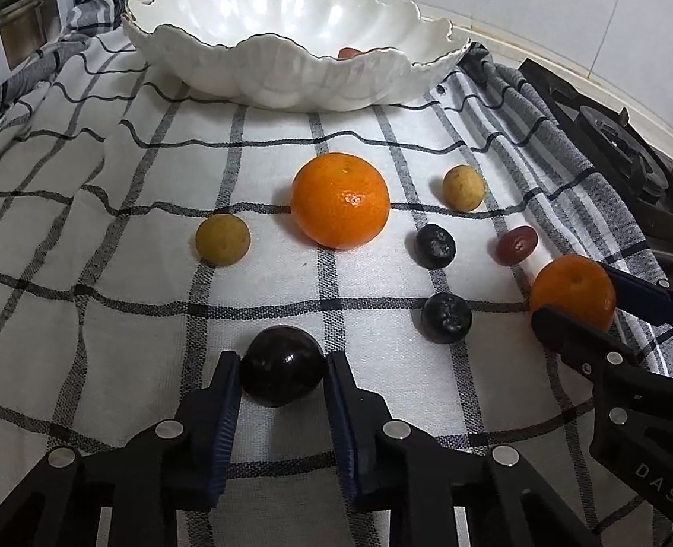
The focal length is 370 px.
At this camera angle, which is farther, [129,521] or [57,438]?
[57,438]

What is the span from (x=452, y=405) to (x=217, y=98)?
0.246 metres

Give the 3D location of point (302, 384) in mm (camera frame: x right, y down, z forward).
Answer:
(-10, 36, 114)

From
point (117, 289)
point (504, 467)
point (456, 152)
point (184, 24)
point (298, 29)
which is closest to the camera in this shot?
point (504, 467)

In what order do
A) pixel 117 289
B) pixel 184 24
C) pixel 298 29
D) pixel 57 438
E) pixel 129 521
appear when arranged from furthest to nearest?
pixel 298 29 → pixel 184 24 → pixel 117 289 → pixel 57 438 → pixel 129 521

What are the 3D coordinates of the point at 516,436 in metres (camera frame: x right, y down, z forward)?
(0.079, 0.068, 0.131)

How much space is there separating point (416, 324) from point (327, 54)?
0.293 metres

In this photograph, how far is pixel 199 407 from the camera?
0.277 ft

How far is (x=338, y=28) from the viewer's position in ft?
1.110

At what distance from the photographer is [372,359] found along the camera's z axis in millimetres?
141

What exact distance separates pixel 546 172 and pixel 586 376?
179 millimetres

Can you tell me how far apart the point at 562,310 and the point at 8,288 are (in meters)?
0.253

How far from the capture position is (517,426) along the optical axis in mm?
134

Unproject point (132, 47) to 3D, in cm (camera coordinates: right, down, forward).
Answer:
(-21.4, -25.1, 29.7)

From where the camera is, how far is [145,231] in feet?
0.504

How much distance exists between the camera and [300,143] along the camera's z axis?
0.713 feet

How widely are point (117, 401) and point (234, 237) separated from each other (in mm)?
81

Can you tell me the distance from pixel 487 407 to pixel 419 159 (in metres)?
0.162

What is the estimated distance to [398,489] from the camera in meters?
0.066

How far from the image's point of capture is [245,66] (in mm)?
172

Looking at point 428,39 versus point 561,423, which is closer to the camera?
point 561,423

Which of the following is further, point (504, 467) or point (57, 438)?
point (57, 438)

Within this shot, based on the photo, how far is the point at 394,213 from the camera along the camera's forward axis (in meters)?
0.194
